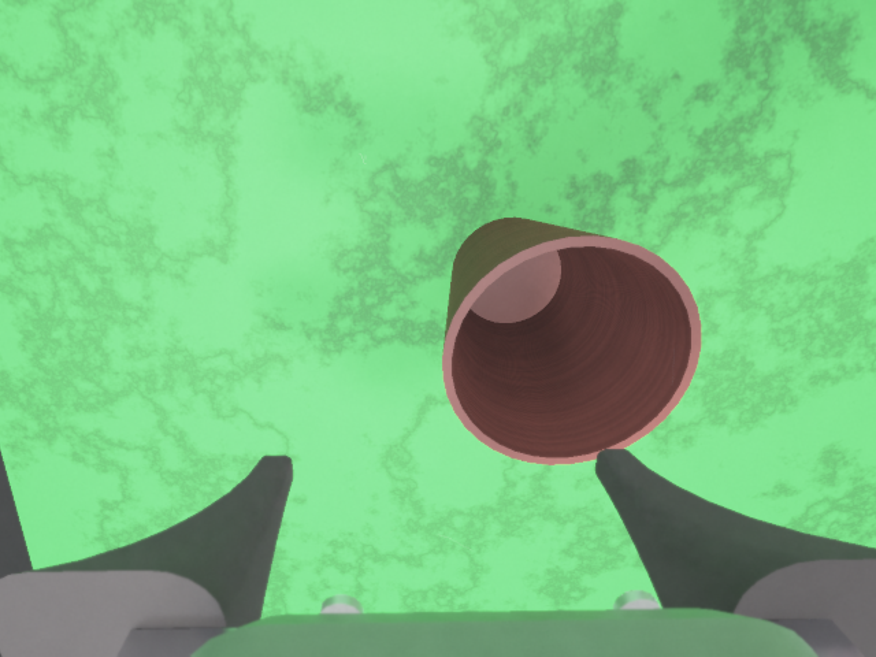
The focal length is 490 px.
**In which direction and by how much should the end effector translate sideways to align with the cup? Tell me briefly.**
About 6.5 cm right, I think.

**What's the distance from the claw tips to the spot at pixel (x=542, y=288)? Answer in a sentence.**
That's about 15.4 cm.

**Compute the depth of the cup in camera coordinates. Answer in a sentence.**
Its depth is about 21.6 cm.

